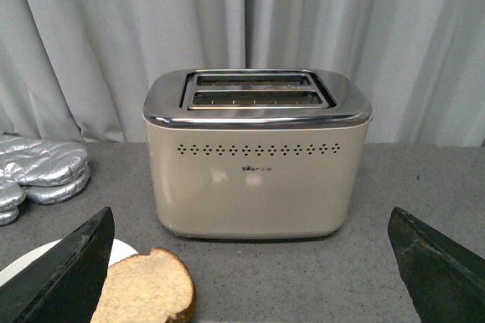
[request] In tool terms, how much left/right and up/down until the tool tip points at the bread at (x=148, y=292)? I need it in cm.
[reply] 7.8 cm to the left and 23.0 cm down should do it.
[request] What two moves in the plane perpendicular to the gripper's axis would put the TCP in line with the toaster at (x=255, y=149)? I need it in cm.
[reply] The in-plane displacement from the gripper axis to the toaster at (x=255, y=149) amounts to 3.0 cm to the right and 10.9 cm down.
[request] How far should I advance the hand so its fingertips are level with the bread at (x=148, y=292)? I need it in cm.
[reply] 13.7 cm from the fingertips.
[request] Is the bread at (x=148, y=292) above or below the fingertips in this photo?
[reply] In the photo, the bread at (x=148, y=292) is below the fingertips.
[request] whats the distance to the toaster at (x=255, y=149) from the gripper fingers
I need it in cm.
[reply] The toaster at (x=255, y=149) is 24.3 cm away.
